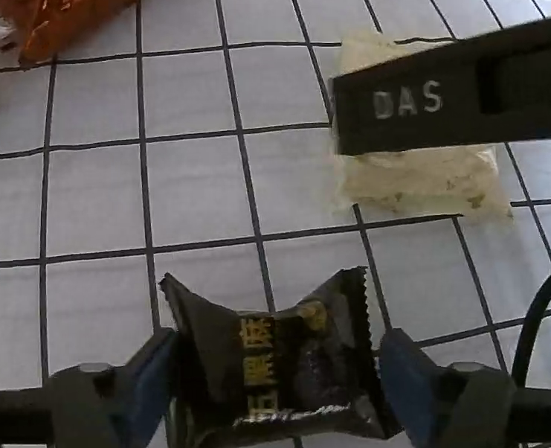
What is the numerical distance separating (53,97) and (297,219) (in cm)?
11.3

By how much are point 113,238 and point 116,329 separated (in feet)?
0.109

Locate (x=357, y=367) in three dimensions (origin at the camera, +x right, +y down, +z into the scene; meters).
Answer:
(0.020, 0.036, 0.135)

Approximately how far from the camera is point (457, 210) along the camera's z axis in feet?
0.666

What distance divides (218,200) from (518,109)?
0.130 m

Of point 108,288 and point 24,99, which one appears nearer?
point 108,288

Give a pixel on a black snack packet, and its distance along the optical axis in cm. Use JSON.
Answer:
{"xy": [279, 374], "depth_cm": 13.4}

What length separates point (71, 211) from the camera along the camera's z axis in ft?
0.627

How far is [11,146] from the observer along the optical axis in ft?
0.660

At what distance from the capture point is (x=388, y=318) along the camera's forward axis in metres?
0.185

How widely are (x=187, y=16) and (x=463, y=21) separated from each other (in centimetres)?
14.3

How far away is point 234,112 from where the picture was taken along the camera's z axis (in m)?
0.221

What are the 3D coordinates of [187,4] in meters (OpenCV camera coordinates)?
(-0.042, -0.104, 0.249)

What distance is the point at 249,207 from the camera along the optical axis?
201 millimetres

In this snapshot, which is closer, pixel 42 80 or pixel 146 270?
pixel 146 270

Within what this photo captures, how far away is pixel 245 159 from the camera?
21.0 centimetres

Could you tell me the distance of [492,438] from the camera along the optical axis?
0.072m

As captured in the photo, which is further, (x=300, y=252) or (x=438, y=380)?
(x=300, y=252)
